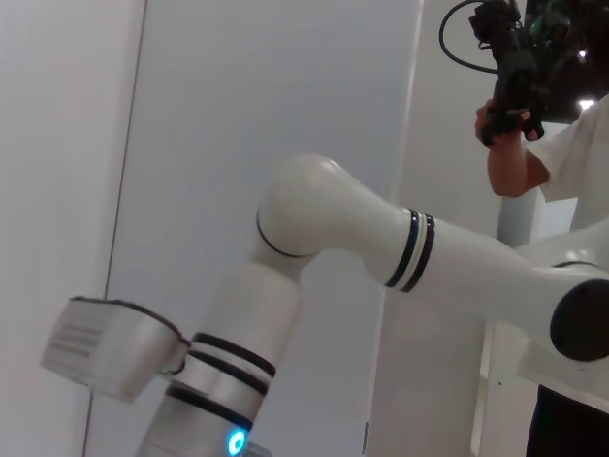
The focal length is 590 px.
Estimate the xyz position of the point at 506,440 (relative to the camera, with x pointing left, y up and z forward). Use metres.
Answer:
(-0.599, -0.631, 1.770)

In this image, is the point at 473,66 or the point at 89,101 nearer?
the point at 89,101

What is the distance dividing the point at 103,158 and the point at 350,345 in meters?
0.41

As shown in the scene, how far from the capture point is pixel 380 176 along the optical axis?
79.4 centimetres

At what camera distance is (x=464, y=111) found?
1862mm

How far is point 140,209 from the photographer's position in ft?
2.67

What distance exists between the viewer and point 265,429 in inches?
31.80

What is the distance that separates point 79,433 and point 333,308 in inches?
15.23

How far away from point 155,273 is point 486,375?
50.72 inches

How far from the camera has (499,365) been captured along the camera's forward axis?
5.822 ft

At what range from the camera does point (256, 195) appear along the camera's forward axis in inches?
31.68

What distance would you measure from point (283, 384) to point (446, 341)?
3.701 feet

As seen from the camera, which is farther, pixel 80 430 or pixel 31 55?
pixel 80 430

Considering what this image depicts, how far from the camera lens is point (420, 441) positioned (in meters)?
1.84

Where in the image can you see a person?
[567,179]

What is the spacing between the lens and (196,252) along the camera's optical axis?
2.657 ft

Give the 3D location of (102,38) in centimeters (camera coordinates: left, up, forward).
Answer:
(24.5, 23.1, 72.2)

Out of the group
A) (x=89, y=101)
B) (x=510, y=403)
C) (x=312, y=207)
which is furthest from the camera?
(x=510, y=403)
